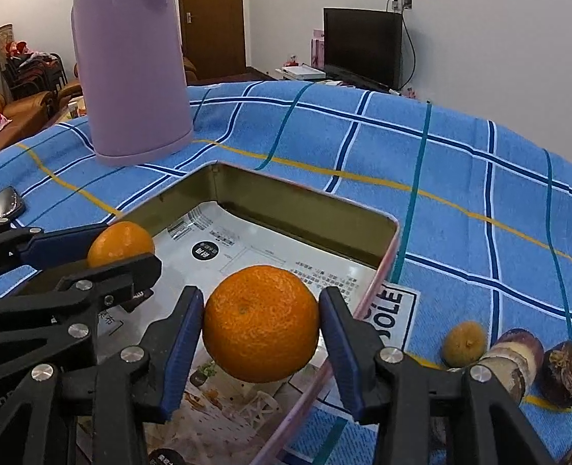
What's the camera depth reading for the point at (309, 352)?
Approximately 11 cm.

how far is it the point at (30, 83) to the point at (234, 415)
412 cm or so.

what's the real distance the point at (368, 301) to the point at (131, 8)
33 cm or so.

